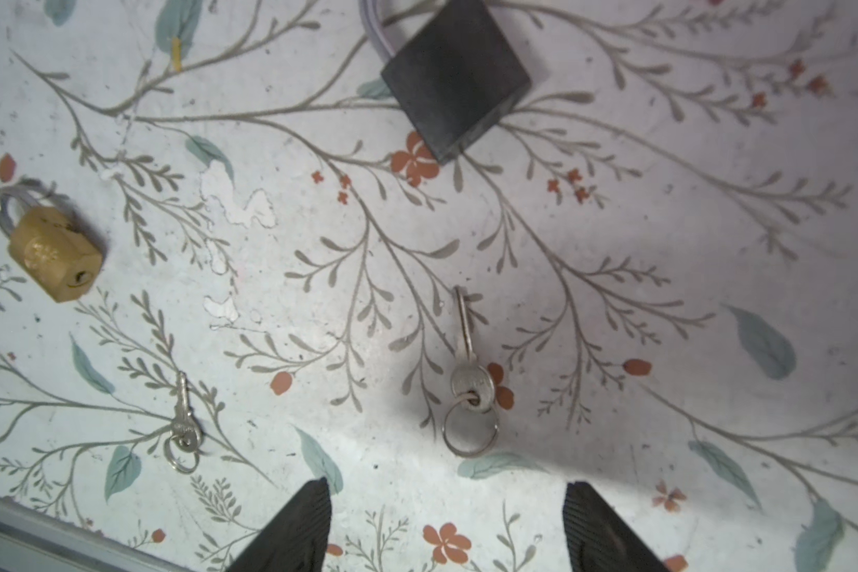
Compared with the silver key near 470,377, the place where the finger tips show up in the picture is lower.
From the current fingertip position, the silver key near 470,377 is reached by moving 1 centimeter to the right, 1 centimeter up and 3 centimeters forward.
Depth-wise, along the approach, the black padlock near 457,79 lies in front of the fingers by 5 centimeters.
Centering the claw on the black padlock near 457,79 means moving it 0 centimeters to the right and 10 centimeters up.
